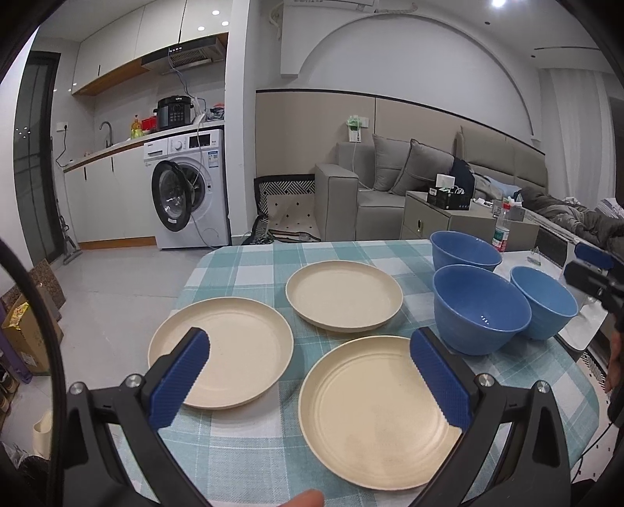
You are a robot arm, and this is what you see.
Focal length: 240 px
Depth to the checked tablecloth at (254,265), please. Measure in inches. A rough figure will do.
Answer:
Around 20 inches.
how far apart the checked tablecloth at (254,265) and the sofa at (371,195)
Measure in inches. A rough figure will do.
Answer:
They're about 52 inches apart.
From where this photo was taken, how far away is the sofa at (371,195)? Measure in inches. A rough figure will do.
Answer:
The sofa at (371,195) sits about 64 inches away.
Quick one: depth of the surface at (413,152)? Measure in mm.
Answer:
I'd estimate 1422 millimetres.
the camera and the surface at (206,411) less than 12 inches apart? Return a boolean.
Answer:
true
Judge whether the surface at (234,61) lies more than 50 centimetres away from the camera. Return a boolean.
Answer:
true
